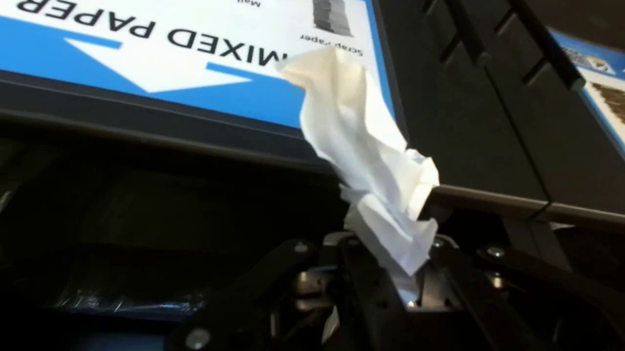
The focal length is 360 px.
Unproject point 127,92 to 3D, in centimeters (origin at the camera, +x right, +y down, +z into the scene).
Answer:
(-9.2, -4.2, 17.7)

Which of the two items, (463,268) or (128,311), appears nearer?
(463,268)

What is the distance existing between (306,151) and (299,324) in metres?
0.095

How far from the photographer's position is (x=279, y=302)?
112 mm

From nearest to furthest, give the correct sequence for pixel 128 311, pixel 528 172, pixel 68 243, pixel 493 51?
pixel 528 172
pixel 493 51
pixel 68 243
pixel 128 311

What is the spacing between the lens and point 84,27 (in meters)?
0.194

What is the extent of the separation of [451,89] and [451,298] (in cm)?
19.4

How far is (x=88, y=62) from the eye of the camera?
0.595 feet

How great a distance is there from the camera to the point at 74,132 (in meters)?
0.165

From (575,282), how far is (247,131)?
149 millimetres

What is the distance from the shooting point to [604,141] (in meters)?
0.285

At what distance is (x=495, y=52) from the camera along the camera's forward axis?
0.324 metres

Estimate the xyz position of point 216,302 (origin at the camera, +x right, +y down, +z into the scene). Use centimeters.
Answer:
(-2.6, 3.3, 9.4)

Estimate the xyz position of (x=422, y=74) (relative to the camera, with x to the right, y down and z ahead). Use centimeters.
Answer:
(8.1, -7.7, 26.7)

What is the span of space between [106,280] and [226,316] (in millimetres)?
475

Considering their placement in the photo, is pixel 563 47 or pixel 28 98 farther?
pixel 563 47

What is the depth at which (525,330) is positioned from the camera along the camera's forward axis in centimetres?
7.7

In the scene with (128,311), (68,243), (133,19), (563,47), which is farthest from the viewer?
(128,311)

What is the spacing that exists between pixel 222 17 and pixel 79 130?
121 mm

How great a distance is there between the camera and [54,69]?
0.568 ft

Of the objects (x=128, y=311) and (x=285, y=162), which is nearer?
(x=285, y=162)

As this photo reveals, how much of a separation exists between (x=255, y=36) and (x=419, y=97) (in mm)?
119

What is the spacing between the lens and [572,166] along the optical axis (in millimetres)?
253
